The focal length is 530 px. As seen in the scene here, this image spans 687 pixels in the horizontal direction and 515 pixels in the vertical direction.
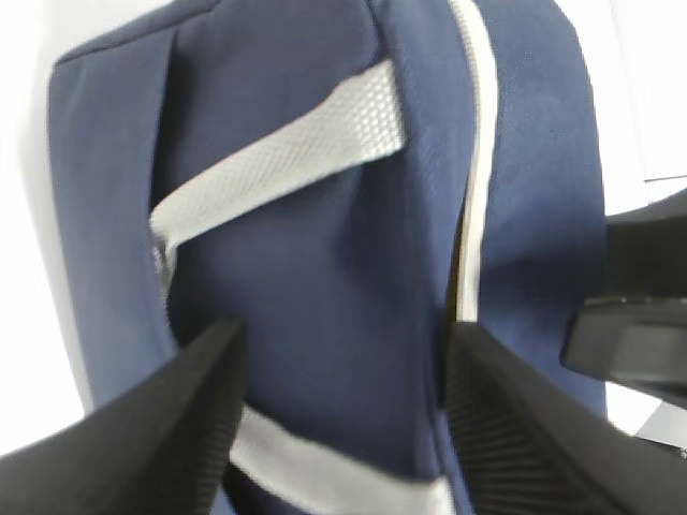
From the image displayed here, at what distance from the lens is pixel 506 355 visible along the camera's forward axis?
100 millimetres

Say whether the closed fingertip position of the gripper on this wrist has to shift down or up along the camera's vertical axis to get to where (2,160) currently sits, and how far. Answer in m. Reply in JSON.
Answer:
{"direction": "up", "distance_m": 0.071}

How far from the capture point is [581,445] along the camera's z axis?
71 millimetres

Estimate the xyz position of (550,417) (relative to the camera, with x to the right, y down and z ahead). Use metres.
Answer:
(0.031, 0.026, 0.079)

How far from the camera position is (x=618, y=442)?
2.86 inches

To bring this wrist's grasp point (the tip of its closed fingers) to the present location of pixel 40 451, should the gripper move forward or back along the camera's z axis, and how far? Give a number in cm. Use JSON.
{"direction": "back", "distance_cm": 5.5}

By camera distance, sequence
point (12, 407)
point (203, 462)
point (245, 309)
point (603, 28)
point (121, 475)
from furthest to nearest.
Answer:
point (603, 28) > point (12, 407) > point (245, 309) > point (203, 462) > point (121, 475)

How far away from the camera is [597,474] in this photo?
0.063 meters

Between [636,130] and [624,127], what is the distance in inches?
1.09

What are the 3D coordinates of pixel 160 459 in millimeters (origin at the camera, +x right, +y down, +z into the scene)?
(-23, 27, 66)

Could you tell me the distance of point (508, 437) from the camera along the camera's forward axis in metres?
0.085

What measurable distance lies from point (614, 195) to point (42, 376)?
23.90 inches

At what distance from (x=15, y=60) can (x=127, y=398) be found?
0.259 m

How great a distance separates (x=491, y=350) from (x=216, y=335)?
0.054m

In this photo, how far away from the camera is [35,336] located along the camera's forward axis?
26.9cm

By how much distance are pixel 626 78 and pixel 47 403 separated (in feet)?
2.298

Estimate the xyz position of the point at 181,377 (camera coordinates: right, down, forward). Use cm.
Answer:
(-2.7, 2.3, 8.8)

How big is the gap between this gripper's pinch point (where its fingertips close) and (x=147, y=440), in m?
0.059

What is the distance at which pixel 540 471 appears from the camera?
0.073 metres

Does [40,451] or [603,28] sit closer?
[40,451]

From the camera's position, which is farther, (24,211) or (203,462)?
(24,211)

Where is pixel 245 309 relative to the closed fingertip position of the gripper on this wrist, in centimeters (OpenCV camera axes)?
(-3.0, -1.2, 2.7)

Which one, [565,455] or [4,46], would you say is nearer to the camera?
[565,455]

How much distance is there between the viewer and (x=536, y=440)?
75 mm

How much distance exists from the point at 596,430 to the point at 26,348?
0.893 ft

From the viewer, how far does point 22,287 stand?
267 millimetres

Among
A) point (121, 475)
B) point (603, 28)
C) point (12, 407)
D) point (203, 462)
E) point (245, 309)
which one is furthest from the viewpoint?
point (603, 28)
